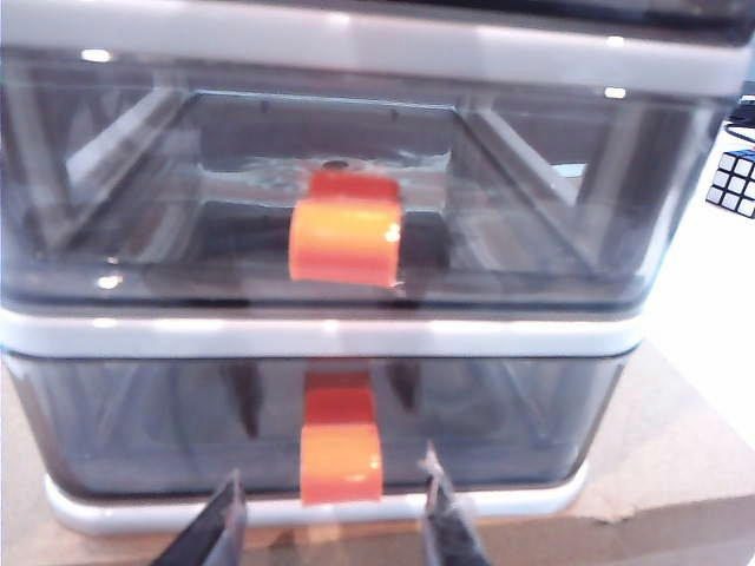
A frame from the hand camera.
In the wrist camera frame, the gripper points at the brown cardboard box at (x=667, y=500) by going down.
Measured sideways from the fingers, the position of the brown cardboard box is 0.08 m to the right.
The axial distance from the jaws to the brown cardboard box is 0.03 m.
